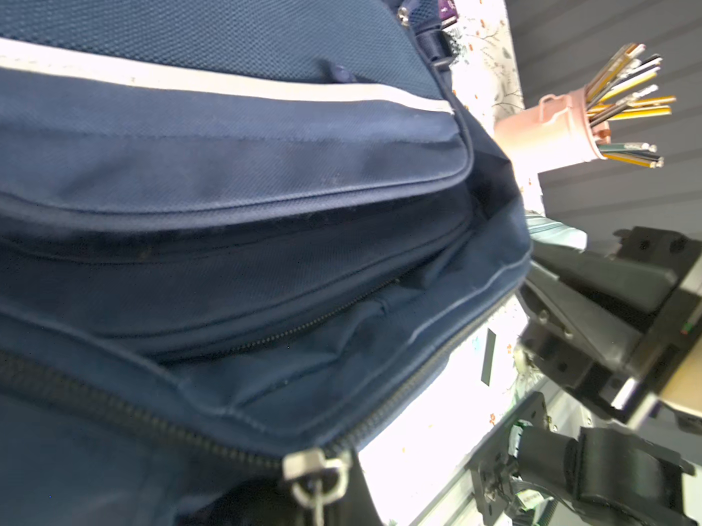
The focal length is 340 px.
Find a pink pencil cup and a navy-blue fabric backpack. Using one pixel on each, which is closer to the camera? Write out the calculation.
Pink pencil cup: pixel (547, 140), depth ~ 45.3 cm
Navy-blue fabric backpack: pixel (177, 204), depth ~ 9.0 cm
Comparison: 9.0 < 45.3
Answer: navy-blue fabric backpack
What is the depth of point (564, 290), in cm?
17.3
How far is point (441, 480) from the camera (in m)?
0.346
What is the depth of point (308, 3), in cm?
13.7
